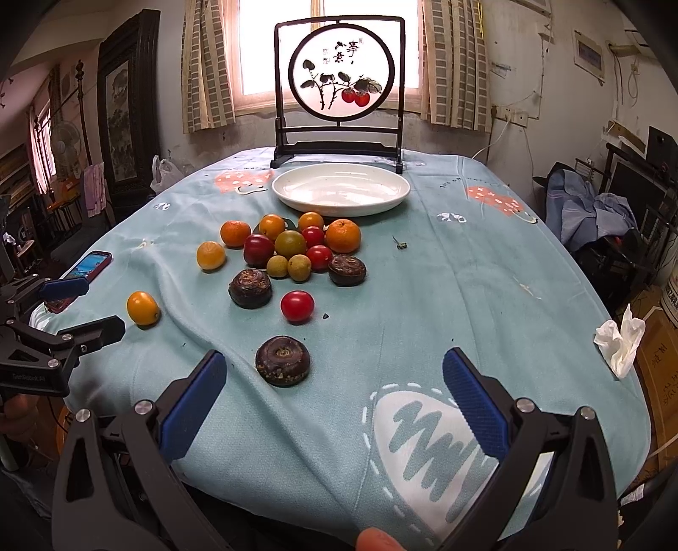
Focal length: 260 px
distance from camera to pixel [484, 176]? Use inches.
23.3 in

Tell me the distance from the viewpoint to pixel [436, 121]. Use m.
0.893 m

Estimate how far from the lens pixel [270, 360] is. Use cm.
18.7 cm

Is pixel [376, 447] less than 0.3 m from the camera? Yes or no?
yes

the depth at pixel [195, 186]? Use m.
0.553 m

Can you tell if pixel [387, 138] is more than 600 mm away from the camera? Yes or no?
yes

